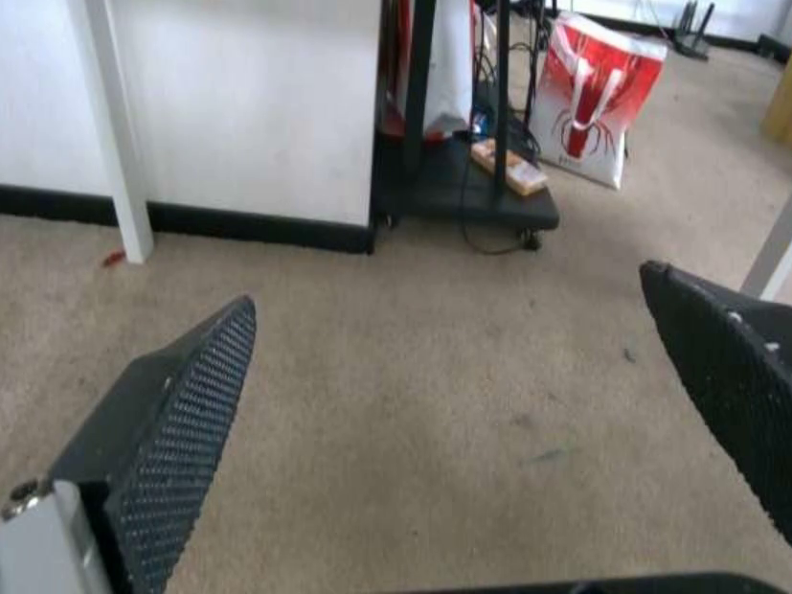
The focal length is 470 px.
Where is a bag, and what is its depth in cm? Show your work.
Pixel: (599, 75)
Opposite edges: (539, 81), (635, 115)
Span in the image = sqrt((635 - 539)**2 + (115 - 81)**2) = 102 px
Physical span ~ 25.8 cm
Depth = focal length * physical span / span in the image = 470 * 25.8 / 102 = 118.9 cm
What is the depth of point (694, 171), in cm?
147.0
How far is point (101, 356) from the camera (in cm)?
69.2
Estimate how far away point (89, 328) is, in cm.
72.5
